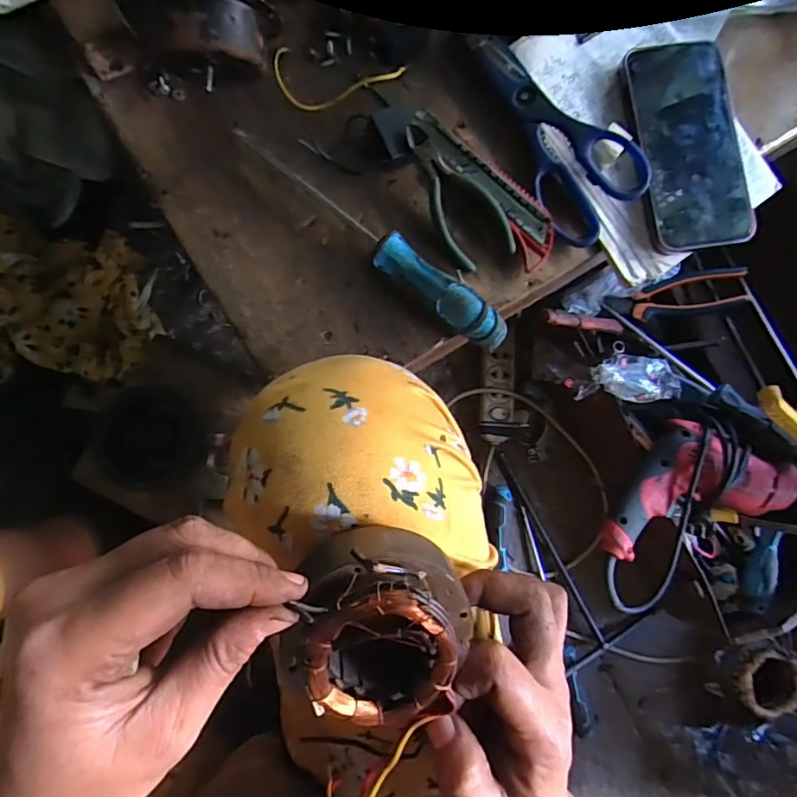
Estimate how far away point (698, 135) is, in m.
0.377
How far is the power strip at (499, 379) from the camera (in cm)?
68.1
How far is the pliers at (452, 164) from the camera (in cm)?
37.2
